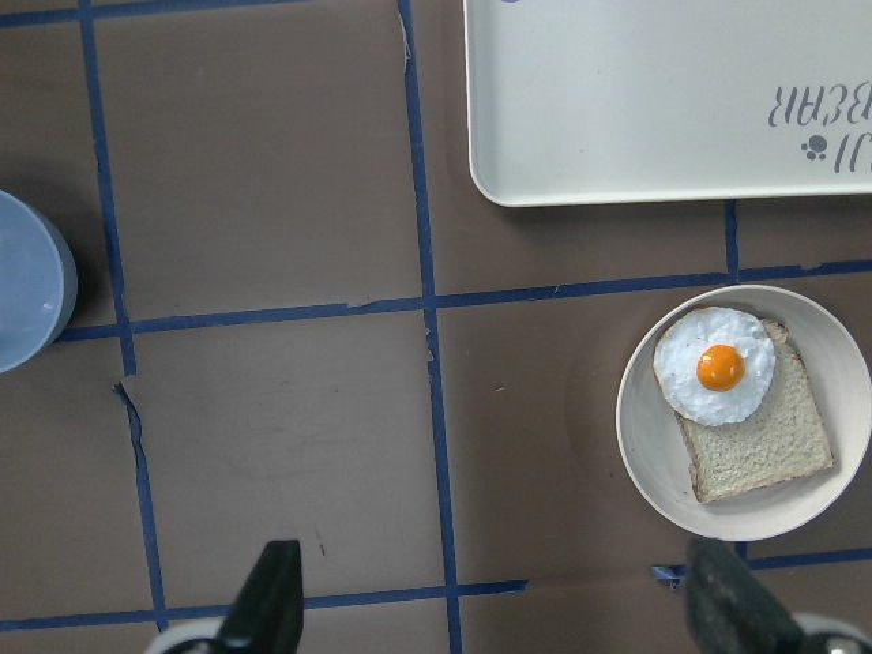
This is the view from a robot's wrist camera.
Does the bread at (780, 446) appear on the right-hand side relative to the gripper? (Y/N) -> Y
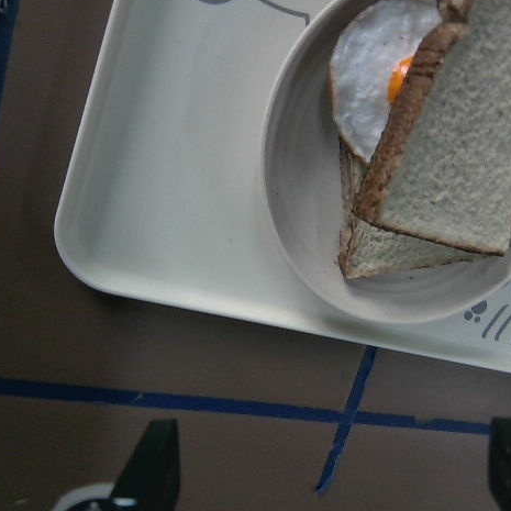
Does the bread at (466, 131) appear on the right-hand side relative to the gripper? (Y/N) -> Y
